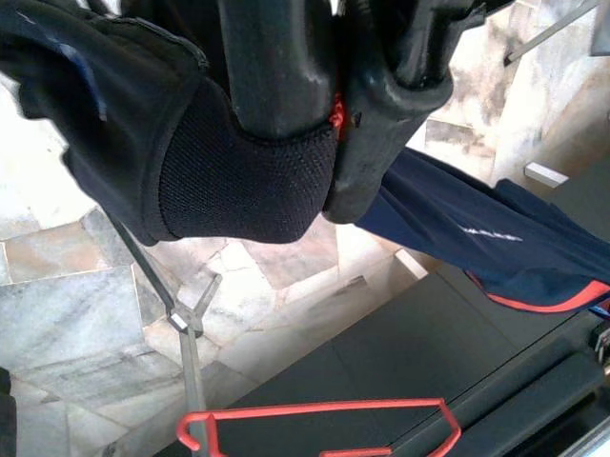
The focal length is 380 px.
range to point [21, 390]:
102.5 centimeters
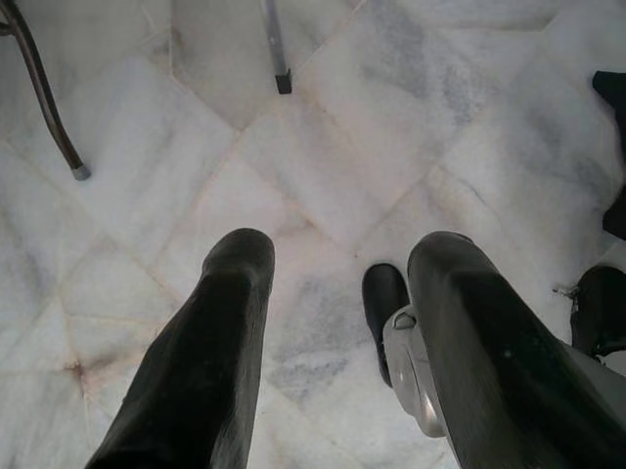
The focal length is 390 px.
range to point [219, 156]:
66.9 centimeters
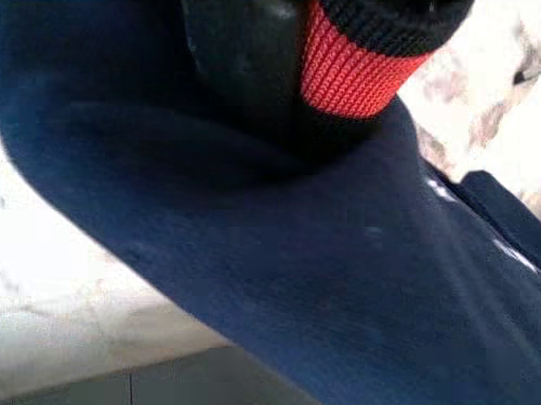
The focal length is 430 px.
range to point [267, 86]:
6.3 centimeters
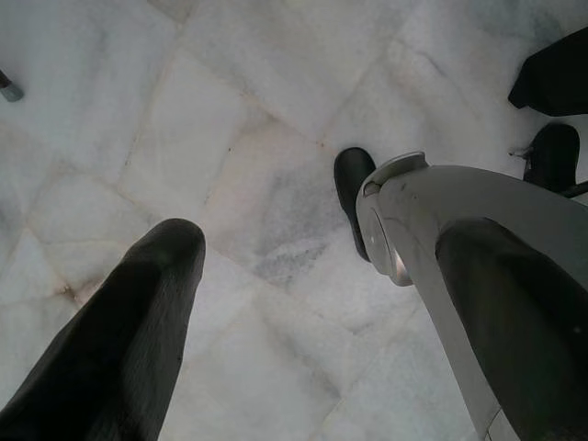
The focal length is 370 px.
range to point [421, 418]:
70.9 centimeters
